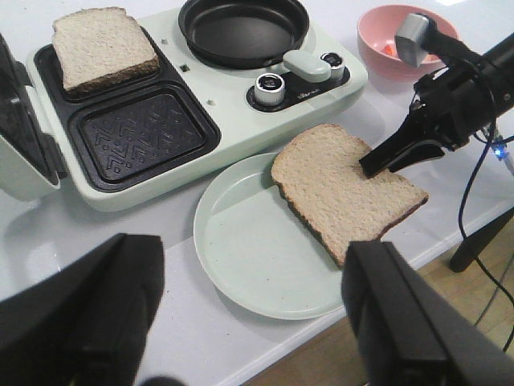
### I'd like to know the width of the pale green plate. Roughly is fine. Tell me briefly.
Around 109 millimeters across.

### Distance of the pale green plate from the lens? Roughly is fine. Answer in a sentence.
It's about 384 millimeters away.

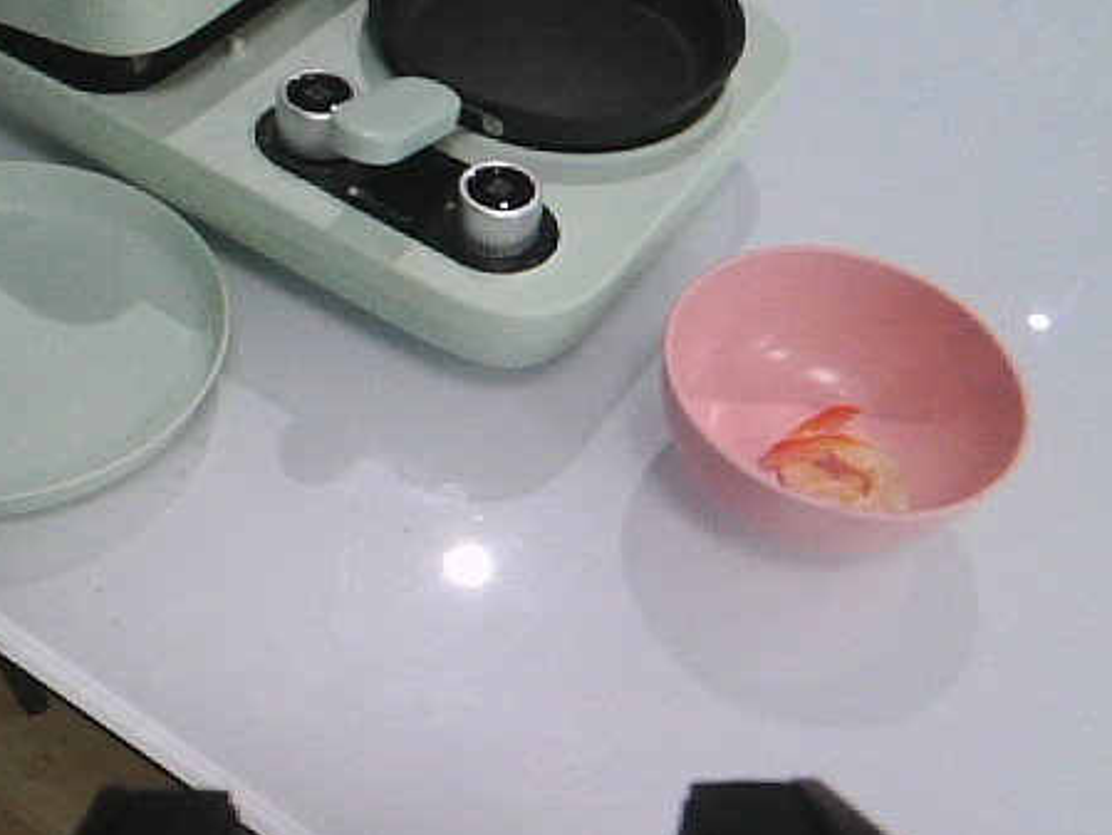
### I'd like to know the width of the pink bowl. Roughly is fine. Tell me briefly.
Around 135 millimeters across.

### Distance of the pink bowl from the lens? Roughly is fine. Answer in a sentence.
It's about 493 millimeters away.

